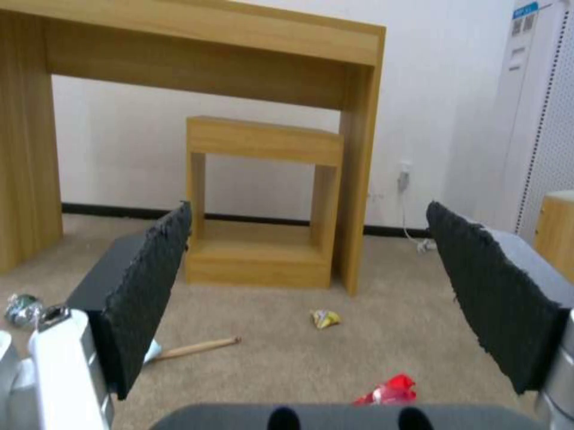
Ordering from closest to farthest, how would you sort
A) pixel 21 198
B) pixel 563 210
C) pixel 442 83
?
pixel 563 210, pixel 21 198, pixel 442 83

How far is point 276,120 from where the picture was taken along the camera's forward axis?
1.695 meters

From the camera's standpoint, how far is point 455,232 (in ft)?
0.322

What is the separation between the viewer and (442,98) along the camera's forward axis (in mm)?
1757

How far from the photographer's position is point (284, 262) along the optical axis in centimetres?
117.3

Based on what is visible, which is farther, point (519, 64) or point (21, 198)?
point (519, 64)

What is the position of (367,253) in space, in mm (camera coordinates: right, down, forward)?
(448, 159, 1605)

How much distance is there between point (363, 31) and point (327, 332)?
81.2cm

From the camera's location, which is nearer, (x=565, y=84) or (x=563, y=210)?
(x=563, y=210)

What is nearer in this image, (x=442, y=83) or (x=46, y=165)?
(x=46, y=165)

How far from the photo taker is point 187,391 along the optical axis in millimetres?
710

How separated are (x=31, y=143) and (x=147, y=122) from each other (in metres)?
0.542

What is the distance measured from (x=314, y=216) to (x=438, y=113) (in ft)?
3.263

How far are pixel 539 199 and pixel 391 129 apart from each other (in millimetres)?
774

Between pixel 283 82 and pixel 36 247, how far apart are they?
121.0 cm

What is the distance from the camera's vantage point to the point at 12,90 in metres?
1.061

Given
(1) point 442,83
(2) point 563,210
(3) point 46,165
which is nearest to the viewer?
(2) point 563,210

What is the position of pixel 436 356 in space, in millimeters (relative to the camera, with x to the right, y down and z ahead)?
(485, 344, 926)

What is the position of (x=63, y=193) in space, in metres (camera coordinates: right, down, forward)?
(-1.275, -0.095, 1.609)

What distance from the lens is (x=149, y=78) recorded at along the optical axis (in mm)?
1279

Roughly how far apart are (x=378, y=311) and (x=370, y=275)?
26.2 cm

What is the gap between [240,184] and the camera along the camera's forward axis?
170.0 cm

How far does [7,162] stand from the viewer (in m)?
1.049
